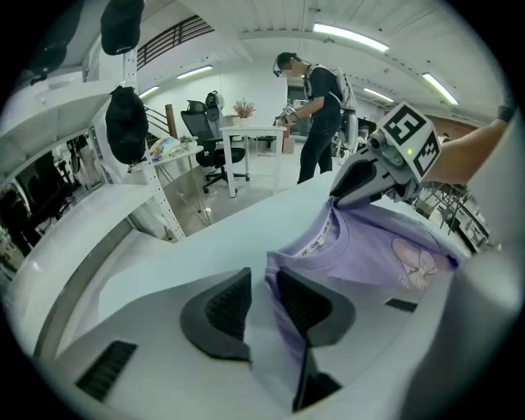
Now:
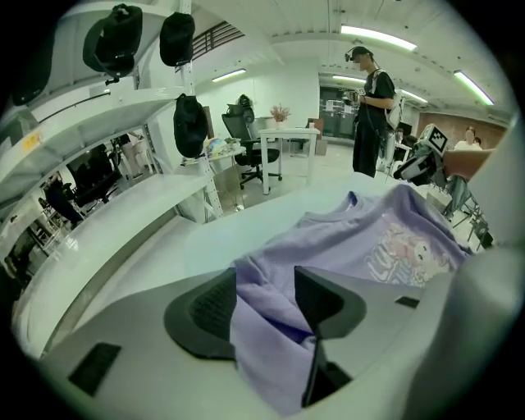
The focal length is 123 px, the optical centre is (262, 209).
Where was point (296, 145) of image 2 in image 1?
[264, 144]
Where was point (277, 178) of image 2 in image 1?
[244, 178]
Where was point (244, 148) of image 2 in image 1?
[201, 148]
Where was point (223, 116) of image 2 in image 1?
[183, 113]
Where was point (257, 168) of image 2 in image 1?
[222, 169]
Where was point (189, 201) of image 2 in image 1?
[142, 213]
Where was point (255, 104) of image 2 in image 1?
[222, 102]
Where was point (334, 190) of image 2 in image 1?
[311, 199]
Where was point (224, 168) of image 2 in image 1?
[186, 170]
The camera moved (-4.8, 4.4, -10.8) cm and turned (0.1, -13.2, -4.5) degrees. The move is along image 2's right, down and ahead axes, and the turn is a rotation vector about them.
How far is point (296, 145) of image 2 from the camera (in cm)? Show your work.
Match in image 1: (264, 144)
Lens distortion: too large to triangulate
Depth by eye ≈ 333.1 cm
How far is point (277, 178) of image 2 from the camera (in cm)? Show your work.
Match in image 1: (244, 178)
Lens distortion: small
With the camera's turn undone = (244, 178) rotated by (-0.1, 13.2, 4.5) degrees = (275, 178)
Disparity in x = 275 - 277 = -2 px, too small to triangulate
Depth by eye ≈ 198.3 cm
